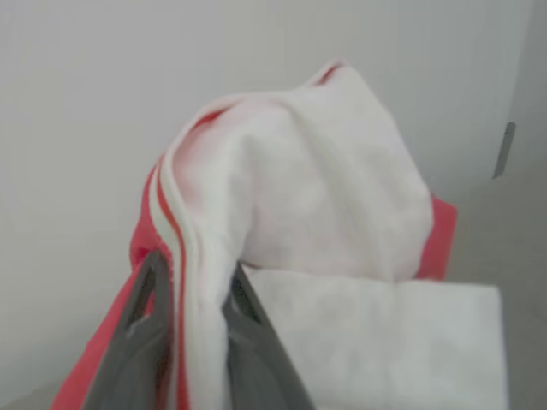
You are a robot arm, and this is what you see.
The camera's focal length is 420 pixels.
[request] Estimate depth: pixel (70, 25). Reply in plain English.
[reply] The z-distance from the camera to pixel (70, 25) is 39.2 centimeters.
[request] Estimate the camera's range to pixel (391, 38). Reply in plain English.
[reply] Seen from the camera, pixel (391, 38) lies at a depth of 59.7 centimeters.
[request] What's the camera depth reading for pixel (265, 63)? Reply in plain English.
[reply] The camera sees pixel (265, 63) at a depth of 52.3 centimeters.
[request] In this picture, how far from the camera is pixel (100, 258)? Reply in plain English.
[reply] In camera coordinates, pixel (100, 258) has a depth of 54.1 centimeters.
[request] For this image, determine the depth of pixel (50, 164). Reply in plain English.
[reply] The camera depth at pixel (50, 164) is 44.8 centimeters.
